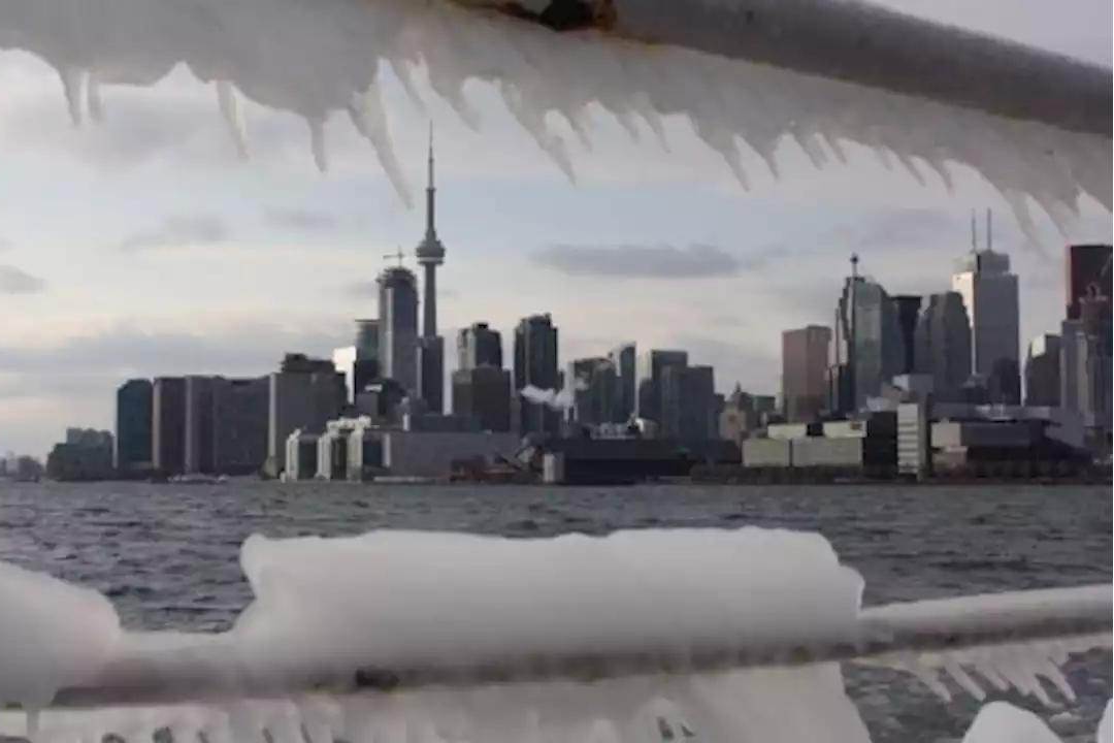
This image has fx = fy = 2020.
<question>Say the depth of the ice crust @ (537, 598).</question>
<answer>Approximately 135.2 cm.</answer>
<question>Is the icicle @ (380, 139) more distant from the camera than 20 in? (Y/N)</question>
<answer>Y</answer>
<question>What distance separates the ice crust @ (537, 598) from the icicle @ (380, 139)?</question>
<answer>The distance is about 32.5 cm.</answer>
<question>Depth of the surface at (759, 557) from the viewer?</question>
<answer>Somewhere near 149.4 cm.</answer>
